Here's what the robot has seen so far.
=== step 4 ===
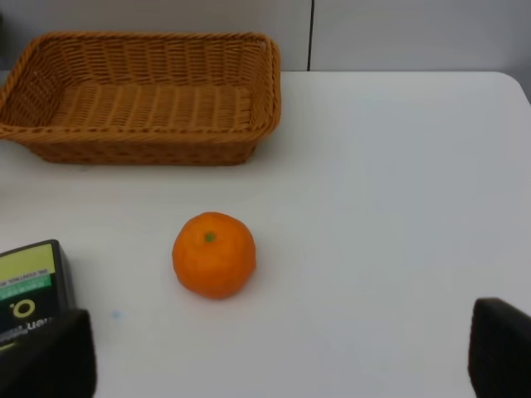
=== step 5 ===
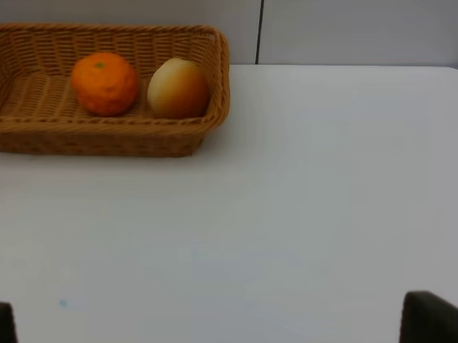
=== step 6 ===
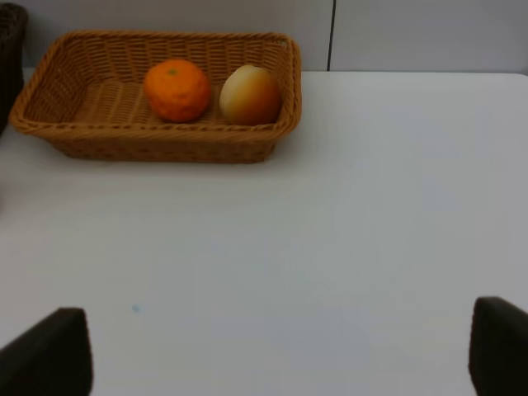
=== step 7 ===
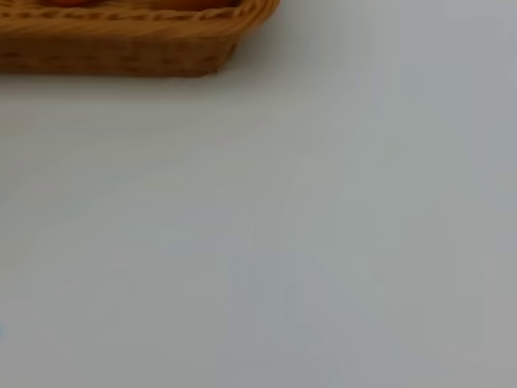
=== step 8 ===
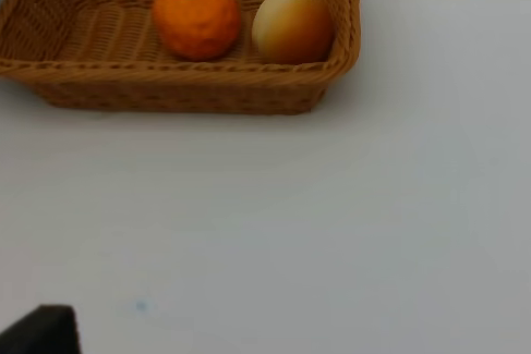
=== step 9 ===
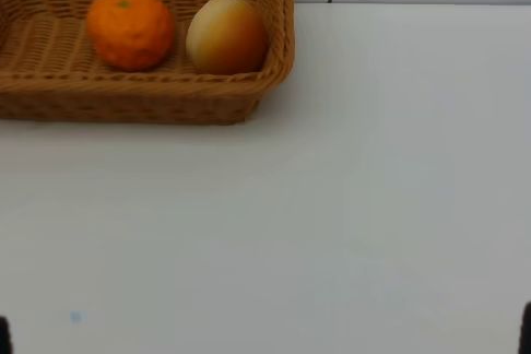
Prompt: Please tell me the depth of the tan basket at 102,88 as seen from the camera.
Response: around 494 millimeters

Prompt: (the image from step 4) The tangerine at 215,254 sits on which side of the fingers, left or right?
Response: left

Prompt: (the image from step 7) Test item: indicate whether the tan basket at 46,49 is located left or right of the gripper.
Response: left

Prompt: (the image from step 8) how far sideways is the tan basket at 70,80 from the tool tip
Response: left: 182 millimeters

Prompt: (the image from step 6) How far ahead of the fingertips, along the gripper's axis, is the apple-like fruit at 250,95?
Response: around 429 millimeters

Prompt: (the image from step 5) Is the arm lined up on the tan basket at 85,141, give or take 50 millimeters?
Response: no

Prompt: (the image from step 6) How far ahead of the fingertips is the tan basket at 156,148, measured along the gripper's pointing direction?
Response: around 412 millimeters

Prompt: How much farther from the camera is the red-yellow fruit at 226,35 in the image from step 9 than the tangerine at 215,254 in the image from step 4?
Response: 121 millimeters

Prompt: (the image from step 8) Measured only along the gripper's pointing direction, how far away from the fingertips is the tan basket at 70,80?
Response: around 383 millimeters

